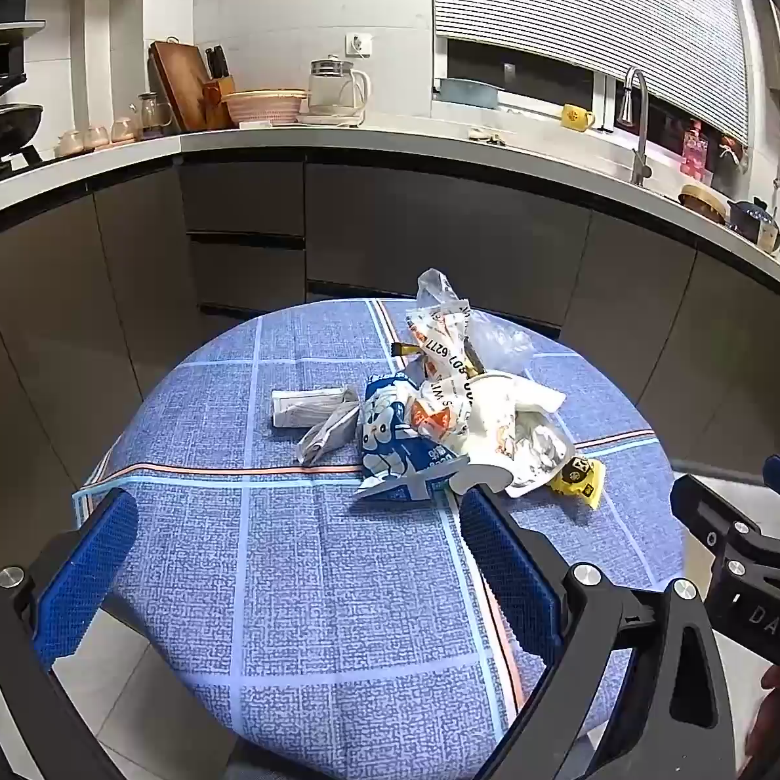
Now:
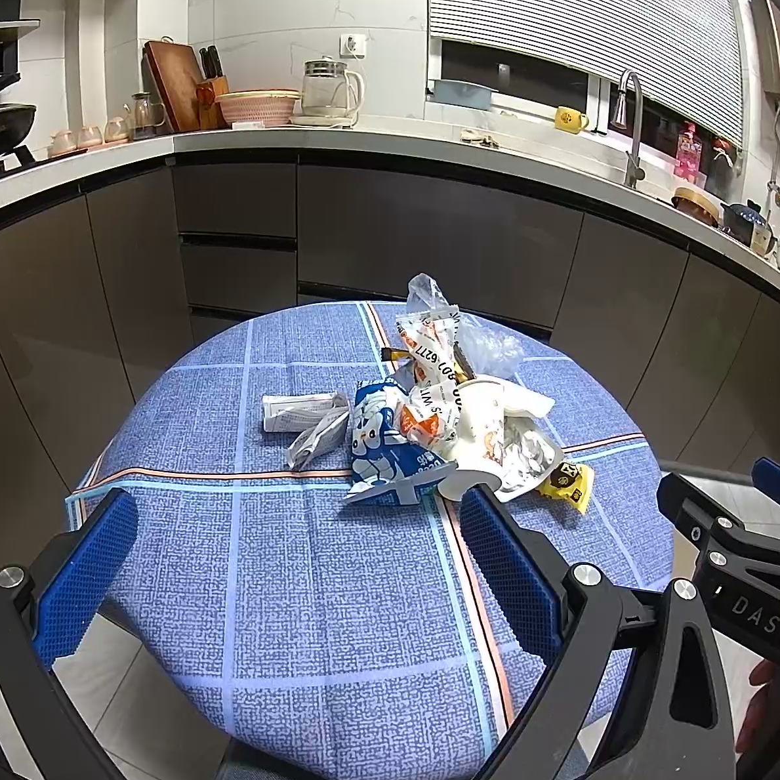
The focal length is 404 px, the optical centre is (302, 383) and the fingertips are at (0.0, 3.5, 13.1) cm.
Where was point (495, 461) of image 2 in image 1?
[507, 455]
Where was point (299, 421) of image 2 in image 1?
[309, 416]
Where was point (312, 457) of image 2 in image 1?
[322, 452]
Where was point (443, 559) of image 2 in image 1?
[455, 555]
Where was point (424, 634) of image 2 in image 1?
[436, 630]
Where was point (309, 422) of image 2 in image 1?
[319, 417]
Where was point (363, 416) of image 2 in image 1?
[374, 411]
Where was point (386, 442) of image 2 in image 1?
[397, 437]
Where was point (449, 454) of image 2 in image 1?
[460, 449]
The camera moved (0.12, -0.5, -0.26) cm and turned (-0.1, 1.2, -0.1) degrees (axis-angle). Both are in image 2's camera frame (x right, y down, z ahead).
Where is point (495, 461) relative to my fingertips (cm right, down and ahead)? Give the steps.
Match in image 1: (507, 455)
Lens distortion: too large to triangulate
Estimated depth: about 26.7 cm
Right of the camera: about 14.1 cm
Down from the camera: about 5.7 cm
From the fingertips = (right, down, depth) - fingertips = (14.1, 5.7, 26.7) - (0.0, 3.5, 13.1) = (14.1, 2.2, 13.6) cm
If I closed now, would that point be between the fingertips? no
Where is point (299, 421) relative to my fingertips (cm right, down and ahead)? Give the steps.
Match in image 1: (309, 416)
Lens distortion: small
Without the rotation = (309, 416) rotated by (0.1, -1.2, 0.1) degrees = (300, 415)
Disparity in y = 415 - 421 = -6 px, too small to triangulate
Estimated depth: about 33.9 cm
Right of the camera = (x - centre x) * depth / focal length = (299 - 302) * 33.9 / 404 = -0.3 cm
Down from the camera = (y - centre y) * depth / focal length = (421 - 383) * 33.9 / 404 = 3.2 cm
From the fingertips = (right, down, depth) - fingertips = (-0.3, 3.2, 33.9) - (0.0, 3.5, 13.1) = (-0.3, -0.3, 20.8) cm
If I closed now, would that point be between the fingertips? no
